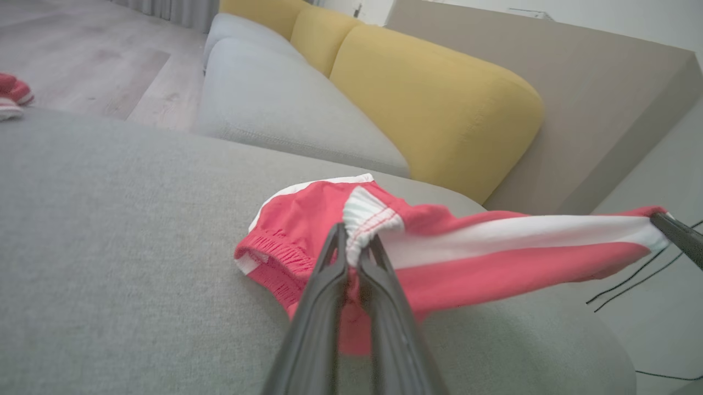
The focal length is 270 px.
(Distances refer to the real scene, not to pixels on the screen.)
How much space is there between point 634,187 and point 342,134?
2.692 ft

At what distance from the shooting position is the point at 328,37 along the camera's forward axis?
1.64 meters

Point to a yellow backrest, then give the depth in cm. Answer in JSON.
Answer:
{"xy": [434, 104], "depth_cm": 83.1}

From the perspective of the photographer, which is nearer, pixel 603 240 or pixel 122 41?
pixel 603 240

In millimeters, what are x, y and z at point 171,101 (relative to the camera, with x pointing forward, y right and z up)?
(1242, -858, 512)

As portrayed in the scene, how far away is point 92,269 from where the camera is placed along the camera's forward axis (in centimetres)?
17.3

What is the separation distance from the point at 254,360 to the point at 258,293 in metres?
0.05

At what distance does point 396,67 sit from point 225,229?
1.00 m

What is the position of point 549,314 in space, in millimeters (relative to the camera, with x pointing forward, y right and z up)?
(375, 282, -150)

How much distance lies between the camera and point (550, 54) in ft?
2.74

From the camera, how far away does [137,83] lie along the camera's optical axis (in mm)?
1268

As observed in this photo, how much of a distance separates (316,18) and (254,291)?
7.280 feet

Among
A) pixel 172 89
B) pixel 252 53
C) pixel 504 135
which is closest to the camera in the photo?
pixel 504 135

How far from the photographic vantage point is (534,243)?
155mm

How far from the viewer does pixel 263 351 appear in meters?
0.18

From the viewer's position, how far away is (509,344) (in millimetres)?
294

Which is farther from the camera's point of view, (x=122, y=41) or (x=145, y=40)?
(x=145, y=40)

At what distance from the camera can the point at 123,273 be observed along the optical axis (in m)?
0.18
